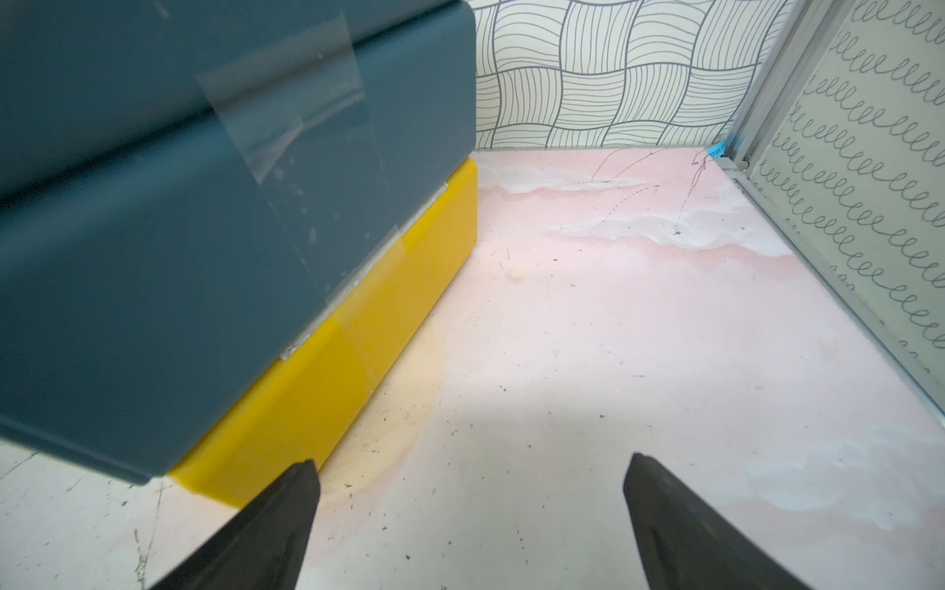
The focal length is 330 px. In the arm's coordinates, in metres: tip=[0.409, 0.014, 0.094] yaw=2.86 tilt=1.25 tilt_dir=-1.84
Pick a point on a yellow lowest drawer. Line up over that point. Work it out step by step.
Yellow lowest drawer: pixel (287, 423)
Where the gripper would land: (473, 538)
Offset right in the picture ≈ -0.081 m
Offset up in the picture ≈ 0.031 m
Picture right, in the arm's axes = (cos(yaw), sin(yaw)) = (cos(2.86), sin(2.86)) = (-0.961, 0.278)
Picture up, in the arm's axes = (-sin(yaw), cos(yaw)) = (-0.278, -0.961)
Move = offset right · picture right + offset up · picture up = -0.081 · (-0.961, 0.278) + 0.031 · (-0.278, -0.961) = (0.069, -0.052) m
Target = tip + move = (0.409, 0.014) + (0.069, -0.052) = (0.478, -0.038) m
Distance to move = √(0.069² + (-0.052)²) = 0.086 m
Lined up already (within 0.02 m)? 0.086 ≥ 0.02, so no
